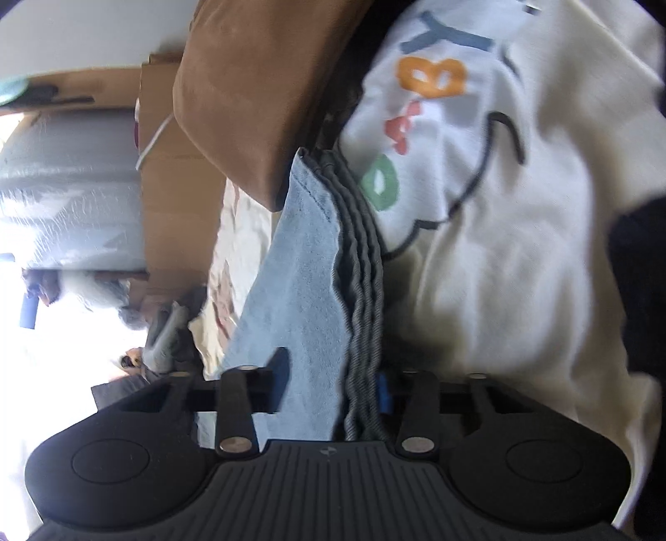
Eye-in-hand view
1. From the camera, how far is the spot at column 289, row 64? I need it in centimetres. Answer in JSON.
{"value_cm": 15.7}
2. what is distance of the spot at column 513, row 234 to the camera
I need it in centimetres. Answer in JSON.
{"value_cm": 9.8}
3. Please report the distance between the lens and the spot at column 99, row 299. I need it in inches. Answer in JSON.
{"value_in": 35.0}
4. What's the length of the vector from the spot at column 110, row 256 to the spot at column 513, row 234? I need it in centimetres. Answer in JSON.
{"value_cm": 109.1}
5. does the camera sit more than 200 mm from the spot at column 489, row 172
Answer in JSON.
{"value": false}
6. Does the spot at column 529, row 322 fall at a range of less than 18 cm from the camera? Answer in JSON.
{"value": true}
